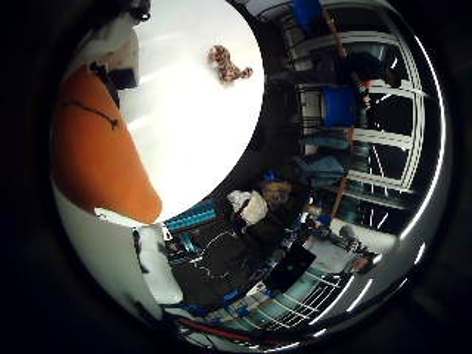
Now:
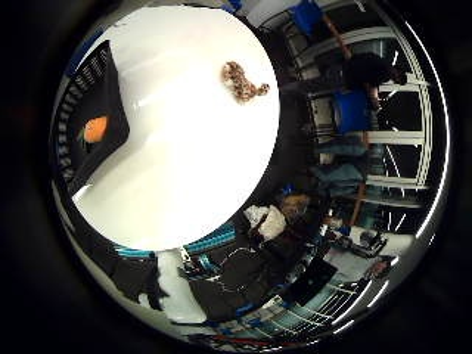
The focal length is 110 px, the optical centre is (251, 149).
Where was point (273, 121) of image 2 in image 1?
[255, 104]
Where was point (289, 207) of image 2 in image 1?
[271, 193]
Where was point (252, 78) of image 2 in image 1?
[237, 62]
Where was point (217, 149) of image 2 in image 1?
[198, 126]
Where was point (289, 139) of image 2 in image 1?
[276, 128]
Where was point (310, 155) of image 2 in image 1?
[294, 145]
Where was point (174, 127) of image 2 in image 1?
[159, 103]
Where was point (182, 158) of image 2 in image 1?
[164, 133]
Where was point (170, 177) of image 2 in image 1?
[152, 151]
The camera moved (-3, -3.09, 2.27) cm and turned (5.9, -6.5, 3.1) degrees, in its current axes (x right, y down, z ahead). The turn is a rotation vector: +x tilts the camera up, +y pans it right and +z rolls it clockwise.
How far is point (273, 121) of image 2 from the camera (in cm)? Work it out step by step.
Same point in image 1: (255, 104)
Lens distortion: small
With the camera's turn undone = (255, 104) rotated by (-5.9, 6.5, -3.1) degrees = (265, 116)
Disparity in x = 265 - 273 = -8 px, too small to triangulate
Estimated depth ≈ 44.4 cm
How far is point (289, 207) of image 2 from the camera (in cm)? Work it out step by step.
Same point in image 1: (271, 193)
Lens distortion: too large to triangulate
Estimated depth ≈ 98.8 cm
